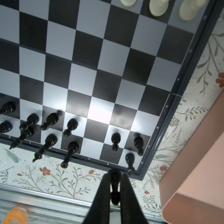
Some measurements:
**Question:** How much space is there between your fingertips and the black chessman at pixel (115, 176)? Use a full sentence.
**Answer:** The Euclidean distance from the gripper fingertips to the black chessman at pixel (115, 176) is 0.3 centimetres.

